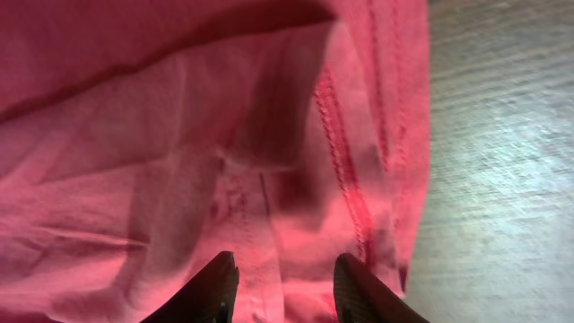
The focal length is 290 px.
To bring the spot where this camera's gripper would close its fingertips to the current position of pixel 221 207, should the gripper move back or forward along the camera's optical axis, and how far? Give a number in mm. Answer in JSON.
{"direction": "forward", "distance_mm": 24}

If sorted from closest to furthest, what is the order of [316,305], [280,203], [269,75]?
[269,75] → [280,203] → [316,305]

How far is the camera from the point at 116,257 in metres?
0.140

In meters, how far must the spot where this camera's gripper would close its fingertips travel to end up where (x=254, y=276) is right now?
0.044

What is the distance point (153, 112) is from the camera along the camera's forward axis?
0.103 m

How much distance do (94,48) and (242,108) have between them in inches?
2.13

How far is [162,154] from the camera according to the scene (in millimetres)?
110

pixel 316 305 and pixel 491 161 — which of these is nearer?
pixel 491 161

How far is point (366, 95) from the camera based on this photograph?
0.089 metres

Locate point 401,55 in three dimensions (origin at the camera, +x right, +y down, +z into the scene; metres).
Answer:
(0.034, -0.030, 0.084)

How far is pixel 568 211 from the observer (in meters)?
0.098

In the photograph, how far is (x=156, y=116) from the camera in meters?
0.104

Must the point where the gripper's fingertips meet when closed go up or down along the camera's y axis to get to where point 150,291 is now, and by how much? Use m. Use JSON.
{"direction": "down", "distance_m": 0.031}

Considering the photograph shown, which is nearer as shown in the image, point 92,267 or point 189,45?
point 189,45

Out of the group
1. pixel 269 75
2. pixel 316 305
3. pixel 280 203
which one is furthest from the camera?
pixel 316 305

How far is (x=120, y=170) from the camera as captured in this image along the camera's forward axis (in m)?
0.117

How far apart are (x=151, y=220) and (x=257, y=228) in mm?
48

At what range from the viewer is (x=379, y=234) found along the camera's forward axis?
0.365ft

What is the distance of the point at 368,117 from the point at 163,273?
118 millimetres

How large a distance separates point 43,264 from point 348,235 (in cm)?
15.6

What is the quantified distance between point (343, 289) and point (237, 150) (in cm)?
5.7

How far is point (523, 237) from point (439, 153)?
0.160ft

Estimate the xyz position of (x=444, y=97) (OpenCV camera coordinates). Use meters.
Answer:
(0.048, -0.019, 0.087)

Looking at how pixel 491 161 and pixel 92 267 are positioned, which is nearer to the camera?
pixel 491 161

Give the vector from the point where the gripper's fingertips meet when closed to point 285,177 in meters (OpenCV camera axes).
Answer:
(0.001, -0.029, 0.012)

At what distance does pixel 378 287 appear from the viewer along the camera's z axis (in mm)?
68

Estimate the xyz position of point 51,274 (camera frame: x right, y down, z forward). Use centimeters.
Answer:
(-12.3, 6.1, 15.2)
